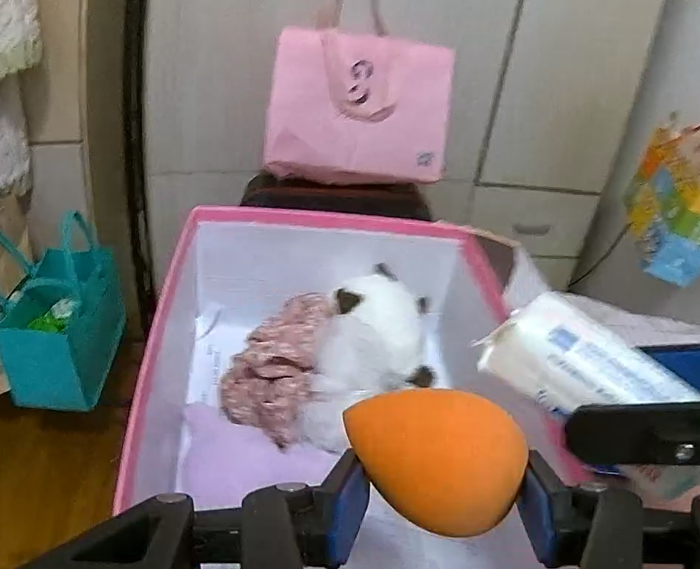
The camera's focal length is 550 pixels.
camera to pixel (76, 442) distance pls around 1.101 m
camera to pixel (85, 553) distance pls around 0.075 m
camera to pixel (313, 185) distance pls around 1.005 m
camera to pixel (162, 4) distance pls around 0.867 m
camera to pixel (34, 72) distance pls around 0.974 m
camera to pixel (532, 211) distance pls around 1.251 m
